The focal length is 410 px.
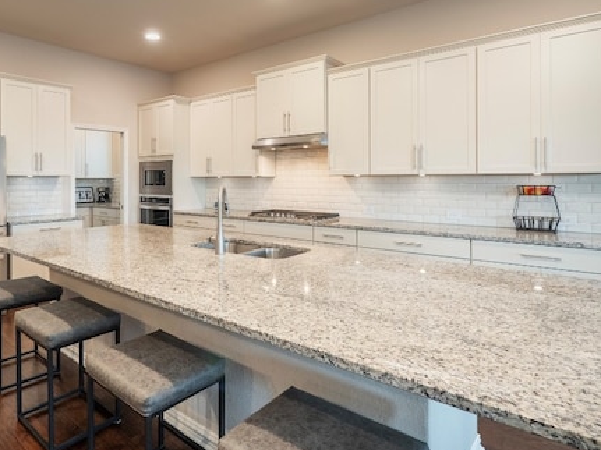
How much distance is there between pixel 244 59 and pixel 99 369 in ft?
14.6

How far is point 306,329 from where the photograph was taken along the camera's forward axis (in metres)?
1.12

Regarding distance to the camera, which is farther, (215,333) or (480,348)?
(215,333)

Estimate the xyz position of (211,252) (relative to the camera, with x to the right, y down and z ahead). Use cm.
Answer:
(-48, 15, 216)

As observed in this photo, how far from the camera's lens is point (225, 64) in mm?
5256

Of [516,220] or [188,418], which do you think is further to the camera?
[516,220]

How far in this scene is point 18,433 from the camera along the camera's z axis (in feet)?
6.72

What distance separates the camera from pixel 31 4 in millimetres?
3336

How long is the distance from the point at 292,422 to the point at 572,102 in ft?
9.69

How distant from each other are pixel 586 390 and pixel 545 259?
238cm

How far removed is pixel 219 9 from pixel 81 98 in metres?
2.36

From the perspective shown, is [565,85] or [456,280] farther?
[565,85]

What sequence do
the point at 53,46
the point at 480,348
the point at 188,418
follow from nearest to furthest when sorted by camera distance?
the point at 480,348
the point at 188,418
the point at 53,46

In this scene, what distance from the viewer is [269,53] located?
15.8 ft

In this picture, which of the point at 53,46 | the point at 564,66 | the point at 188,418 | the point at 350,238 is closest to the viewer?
the point at 188,418

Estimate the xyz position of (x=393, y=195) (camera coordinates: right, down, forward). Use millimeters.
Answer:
(887, -298, 4107)

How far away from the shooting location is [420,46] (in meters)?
3.84

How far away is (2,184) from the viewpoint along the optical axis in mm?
3572

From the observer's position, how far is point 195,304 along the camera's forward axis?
51.3 inches

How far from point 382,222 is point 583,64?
188cm

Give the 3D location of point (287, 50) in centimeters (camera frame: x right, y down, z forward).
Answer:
(-16, -207, 469)

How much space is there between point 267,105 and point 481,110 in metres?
2.12

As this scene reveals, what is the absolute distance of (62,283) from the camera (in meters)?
2.76
